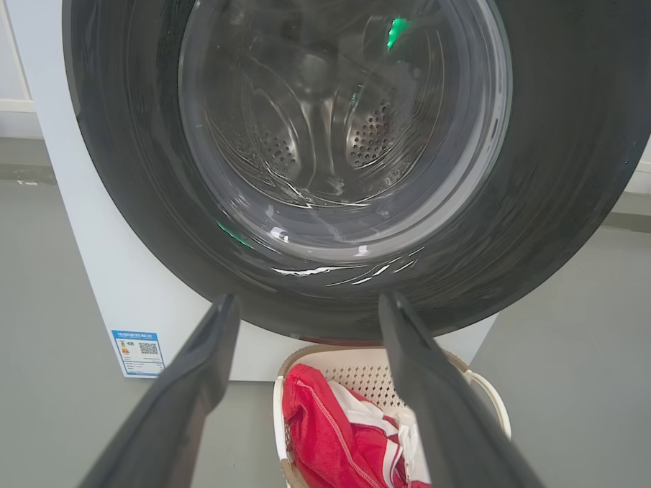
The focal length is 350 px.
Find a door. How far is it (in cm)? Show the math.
Position in the image: (568, 139)
Opposite edges: (96, 169), (634, 169)
Span in the image = 634 − 96 = 538 px
Physical span ≈ 49.7 cm
Depth = focal length × physical span ÷ span in the image = 350 × 49.7 ÷ 538 = 32.3 cm
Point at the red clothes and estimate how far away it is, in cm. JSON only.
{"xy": [330, 440], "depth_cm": 46.2}
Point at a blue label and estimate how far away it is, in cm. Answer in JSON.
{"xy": [139, 351], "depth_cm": 57.6}
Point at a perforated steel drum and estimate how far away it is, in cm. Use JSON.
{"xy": [373, 128], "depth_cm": 41.8}
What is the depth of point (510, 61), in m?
0.323
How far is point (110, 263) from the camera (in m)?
0.470
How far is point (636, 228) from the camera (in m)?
1.412
